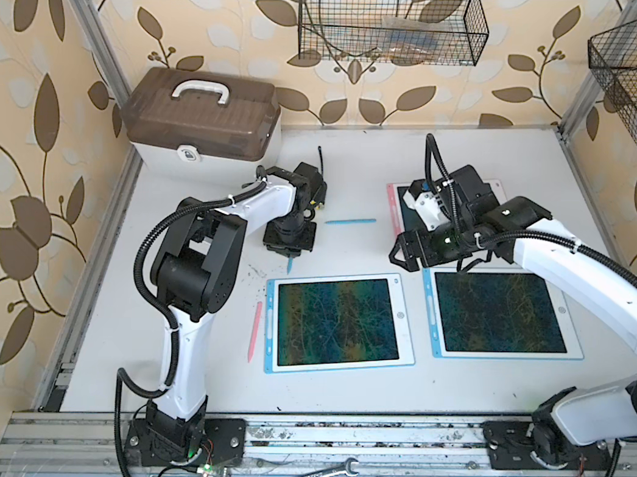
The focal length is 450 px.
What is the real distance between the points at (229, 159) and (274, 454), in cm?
57.3
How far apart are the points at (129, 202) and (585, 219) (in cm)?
109.7
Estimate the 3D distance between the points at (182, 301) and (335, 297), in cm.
41.9
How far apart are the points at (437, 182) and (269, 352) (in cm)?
46.8
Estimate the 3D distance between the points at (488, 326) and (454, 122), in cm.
58.0
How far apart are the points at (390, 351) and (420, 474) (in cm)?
19.9
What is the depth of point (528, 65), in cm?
110.8
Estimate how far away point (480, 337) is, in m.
0.88
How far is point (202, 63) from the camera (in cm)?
110.7
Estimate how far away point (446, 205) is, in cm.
67.8
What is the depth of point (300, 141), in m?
1.24
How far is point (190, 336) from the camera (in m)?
0.58
